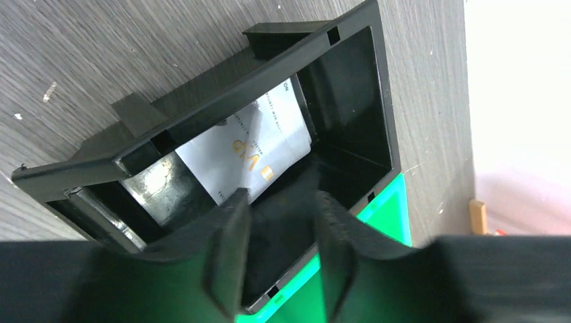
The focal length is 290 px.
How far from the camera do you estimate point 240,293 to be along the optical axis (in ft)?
0.395

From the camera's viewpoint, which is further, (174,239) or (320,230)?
(320,230)

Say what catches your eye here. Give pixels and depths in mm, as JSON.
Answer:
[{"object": "whitish card", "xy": [246, 144], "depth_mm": 201}]

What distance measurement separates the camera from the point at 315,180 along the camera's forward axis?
0.218 m

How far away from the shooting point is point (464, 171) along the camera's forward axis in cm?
49.4

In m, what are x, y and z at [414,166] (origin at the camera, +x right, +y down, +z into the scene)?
(0.169, 0.004, 0.380)

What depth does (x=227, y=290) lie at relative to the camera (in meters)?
0.094

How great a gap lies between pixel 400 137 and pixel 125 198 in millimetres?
287

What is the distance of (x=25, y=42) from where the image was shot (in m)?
0.131

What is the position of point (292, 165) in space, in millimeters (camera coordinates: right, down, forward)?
(6, 2, 236)

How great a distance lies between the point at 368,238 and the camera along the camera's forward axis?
0.281 ft

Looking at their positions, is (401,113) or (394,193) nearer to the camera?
(394,193)

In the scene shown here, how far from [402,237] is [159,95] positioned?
0.691 ft

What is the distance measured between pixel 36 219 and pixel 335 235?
162 millimetres

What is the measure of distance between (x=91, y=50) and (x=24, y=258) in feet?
0.486

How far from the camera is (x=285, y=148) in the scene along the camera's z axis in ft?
0.731

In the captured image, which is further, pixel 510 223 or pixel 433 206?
pixel 510 223

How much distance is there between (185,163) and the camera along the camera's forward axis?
182 mm
